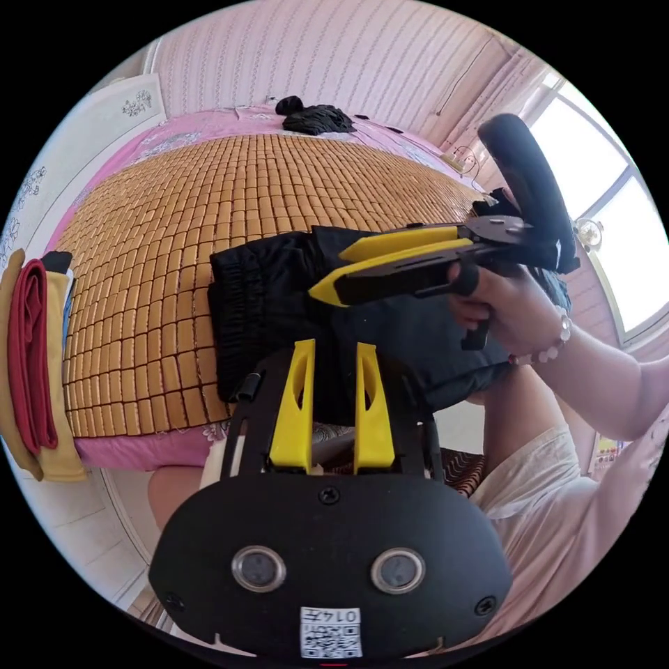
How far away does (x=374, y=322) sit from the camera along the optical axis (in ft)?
0.736

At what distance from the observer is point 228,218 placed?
249 mm

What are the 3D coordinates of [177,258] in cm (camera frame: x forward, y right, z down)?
(20.3, -22.2, -11.2)

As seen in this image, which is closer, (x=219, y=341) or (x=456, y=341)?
(x=219, y=341)

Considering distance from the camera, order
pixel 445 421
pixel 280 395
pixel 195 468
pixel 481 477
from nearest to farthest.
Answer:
pixel 280 395, pixel 195 468, pixel 481 477, pixel 445 421

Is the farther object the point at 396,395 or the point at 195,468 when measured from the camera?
the point at 195,468

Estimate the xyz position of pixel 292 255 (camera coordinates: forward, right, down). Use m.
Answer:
(0.227, -0.057, -0.105)

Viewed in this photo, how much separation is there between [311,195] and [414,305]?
289 mm

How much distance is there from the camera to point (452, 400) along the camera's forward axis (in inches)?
9.24

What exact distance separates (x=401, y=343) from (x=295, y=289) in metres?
0.139

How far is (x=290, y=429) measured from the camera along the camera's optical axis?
68 mm

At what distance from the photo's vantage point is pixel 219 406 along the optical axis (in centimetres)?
17.0

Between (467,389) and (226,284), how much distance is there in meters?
0.338

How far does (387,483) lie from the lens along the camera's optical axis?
0.048 metres

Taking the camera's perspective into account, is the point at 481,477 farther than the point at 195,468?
Yes

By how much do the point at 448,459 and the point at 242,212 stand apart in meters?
0.594

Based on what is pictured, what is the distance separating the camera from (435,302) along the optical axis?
0.865 ft

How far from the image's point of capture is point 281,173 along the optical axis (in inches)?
12.77

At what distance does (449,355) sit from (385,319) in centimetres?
10.6

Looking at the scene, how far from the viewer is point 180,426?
0.151 metres

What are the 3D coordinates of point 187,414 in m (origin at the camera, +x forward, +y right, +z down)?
(0.156, -0.154, 0.075)

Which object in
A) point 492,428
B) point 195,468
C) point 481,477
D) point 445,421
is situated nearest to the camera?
point 195,468

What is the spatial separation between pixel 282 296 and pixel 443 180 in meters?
0.950
